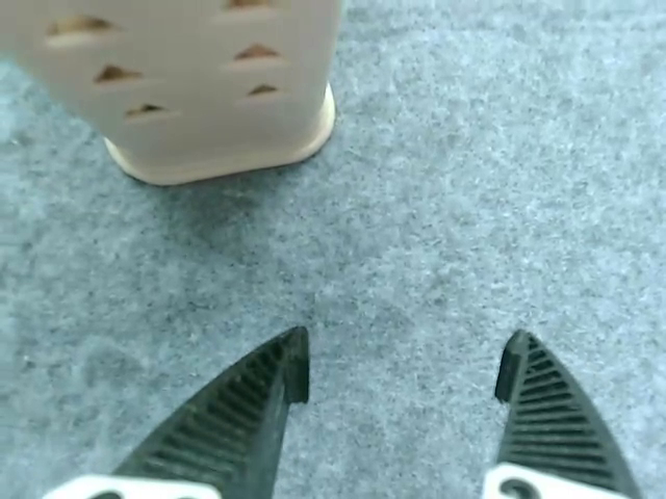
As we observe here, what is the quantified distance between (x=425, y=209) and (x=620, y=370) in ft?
0.280

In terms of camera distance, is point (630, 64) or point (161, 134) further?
point (630, 64)

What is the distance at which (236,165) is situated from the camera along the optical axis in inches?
5.83

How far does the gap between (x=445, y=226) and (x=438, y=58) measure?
0.059 metres

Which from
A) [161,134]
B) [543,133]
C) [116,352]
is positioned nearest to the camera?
[161,134]

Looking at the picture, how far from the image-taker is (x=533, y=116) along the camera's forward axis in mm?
165

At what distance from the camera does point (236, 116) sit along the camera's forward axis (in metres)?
0.119

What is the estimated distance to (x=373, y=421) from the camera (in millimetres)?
148

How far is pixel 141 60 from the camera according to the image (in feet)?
0.289

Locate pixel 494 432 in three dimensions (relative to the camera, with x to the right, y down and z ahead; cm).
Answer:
(4.8, 5.9, 15.2)

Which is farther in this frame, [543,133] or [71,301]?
[543,133]

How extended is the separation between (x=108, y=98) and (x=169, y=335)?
0.074 meters

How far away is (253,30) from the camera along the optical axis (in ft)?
0.283

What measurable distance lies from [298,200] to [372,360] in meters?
0.057

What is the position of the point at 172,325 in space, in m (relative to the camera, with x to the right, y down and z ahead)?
(-0.053, 0.023, 0.145)

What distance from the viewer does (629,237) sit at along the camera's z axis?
0.538 ft

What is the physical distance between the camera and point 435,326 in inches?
6.03

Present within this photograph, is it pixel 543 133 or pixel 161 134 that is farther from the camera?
pixel 543 133

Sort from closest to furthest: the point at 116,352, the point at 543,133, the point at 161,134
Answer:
the point at 161,134 < the point at 116,352 < the point at 543,133

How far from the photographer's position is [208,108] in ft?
0.365

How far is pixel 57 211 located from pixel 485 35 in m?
0.153

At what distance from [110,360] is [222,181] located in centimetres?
6.4

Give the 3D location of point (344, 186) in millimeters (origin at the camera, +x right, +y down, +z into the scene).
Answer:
(0, -21, 155)
